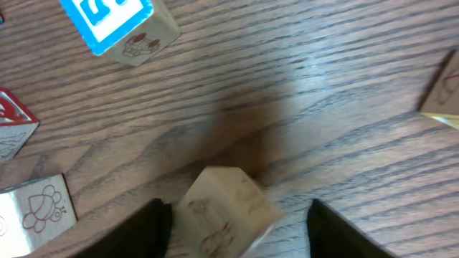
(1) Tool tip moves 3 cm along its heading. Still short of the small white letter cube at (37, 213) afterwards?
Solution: No
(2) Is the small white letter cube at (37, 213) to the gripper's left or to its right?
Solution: Left
